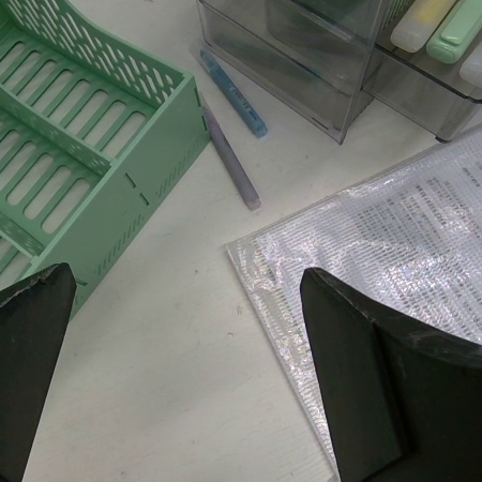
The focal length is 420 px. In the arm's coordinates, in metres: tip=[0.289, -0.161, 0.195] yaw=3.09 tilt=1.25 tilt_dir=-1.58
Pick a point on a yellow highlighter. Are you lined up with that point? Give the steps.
Yellow highlighter: pixel (425, 15)
Going straight down, the gripper lands at: (225, 336)
Error right in the image ≈ 0.150 m
Error up in the image ≈ 0.205 m
Image right, in the arm's axes = (cos(yaw), sin(yaw)) = (cos(3.09), sin(3.09)) = (-0.999, 0.052)
Image up, in the arm's axes = (-sin(yaw), cos(yaw)) = (-0.052, -0.999)
Move = error right × image right + error up × image up = 0.150 × (-0.999, 0.052) + 0.205 × (-0.052, -0.999) = (-0.161, -0.197) m
Goal = tip + move = (0.289, -0.161) + (-0.161, -0.197) = (0.128, -0.358) m
Distance to move = √((-0.161)² + (-0.197)²) = 0.254 m
Lined up (within 0.02 m)? 0.254 ≥ 0.02, so no
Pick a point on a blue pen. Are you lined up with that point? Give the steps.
Blue pen: pixel (235, 96)
Going straight down, the gripper lands at: (225, 336)
Error right in the image ≈ 0.013 m
Error up in the image ≈ 0.204 m
Image right, in the arm's axes = (cos(yaw), sin(yaw)) = (cos(3.09), sin(3.09)) = (-0.999, 0.052)
Image up, in the arm's axes = (-sin(yaw), cos(yaw)) = (-0.052, -0.999)
Move = error right × image right + error up × image up = 0.013 × (-0.999, 0.052) + 0.204 × (-0.052, -0.999) = (-0.024, -0.203) m
Goal = tip + move = (0.289, -0.161) + (-0.024, -0.203) = (0.265, -0.364) m
Distance to move = √((-0.024)² + (-0.203)²) = 0.204 m
Lined up (within 0.02 m)? 0.204 ≥ 0.02, so no
